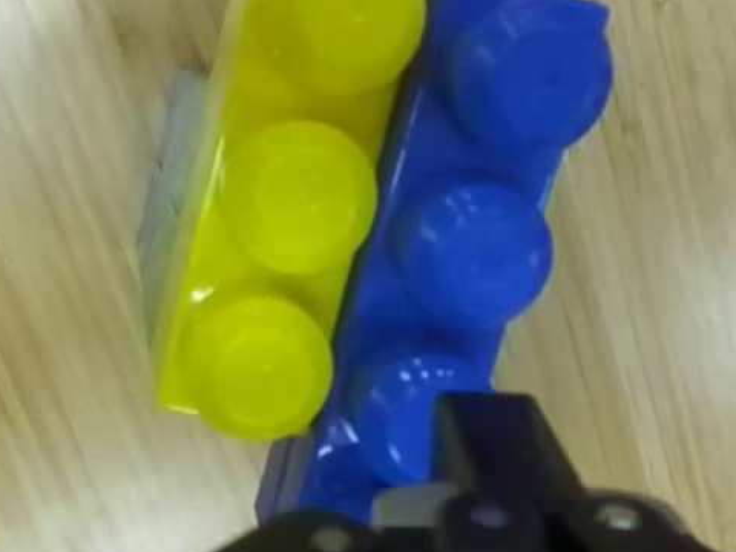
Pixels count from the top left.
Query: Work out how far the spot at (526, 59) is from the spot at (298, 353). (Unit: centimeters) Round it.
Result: ~6 cm
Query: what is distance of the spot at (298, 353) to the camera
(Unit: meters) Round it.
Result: The camera is 0.20 m from the spot at (298, 353).
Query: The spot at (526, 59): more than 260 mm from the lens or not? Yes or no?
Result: no
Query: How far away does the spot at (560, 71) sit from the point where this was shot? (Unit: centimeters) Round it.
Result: About 19 cm from the camera.
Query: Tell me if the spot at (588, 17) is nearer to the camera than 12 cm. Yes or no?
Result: no
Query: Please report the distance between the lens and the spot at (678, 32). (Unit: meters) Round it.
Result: 0.40 m, roughly.
